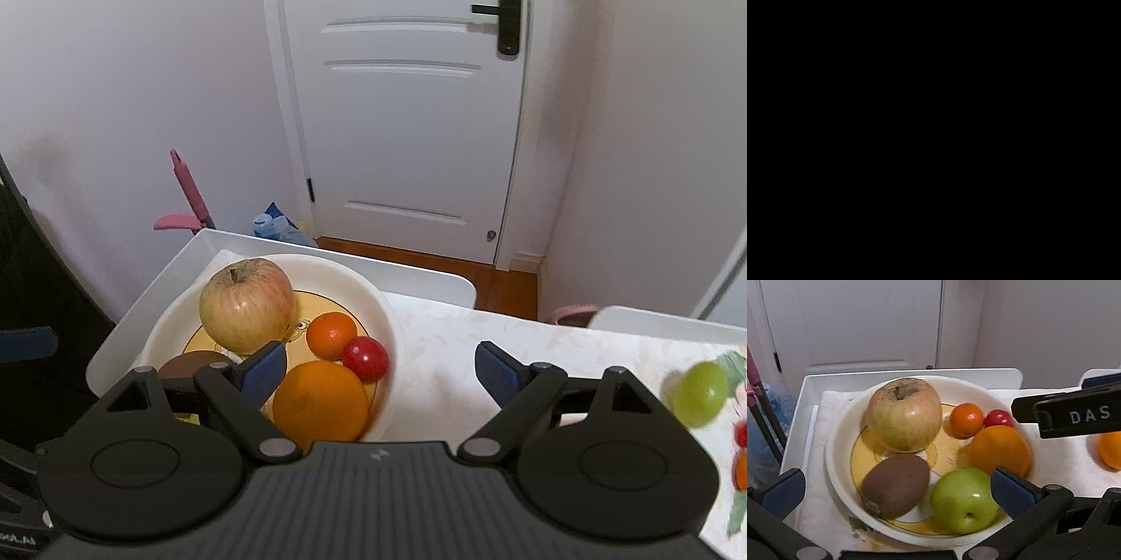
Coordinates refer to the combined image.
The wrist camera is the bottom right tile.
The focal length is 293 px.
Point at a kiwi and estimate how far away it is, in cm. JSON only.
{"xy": [894, 485], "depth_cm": 22.0}
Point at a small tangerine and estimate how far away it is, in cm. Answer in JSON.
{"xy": [966, 419], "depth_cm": 29.0}
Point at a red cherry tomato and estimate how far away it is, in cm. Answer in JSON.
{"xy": [998, 417], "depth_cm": 27.8}
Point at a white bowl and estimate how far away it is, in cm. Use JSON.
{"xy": [839, 445], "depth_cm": 27.1}
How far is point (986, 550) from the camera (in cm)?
6.1
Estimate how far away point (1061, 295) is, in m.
0.622
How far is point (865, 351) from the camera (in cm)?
131.4
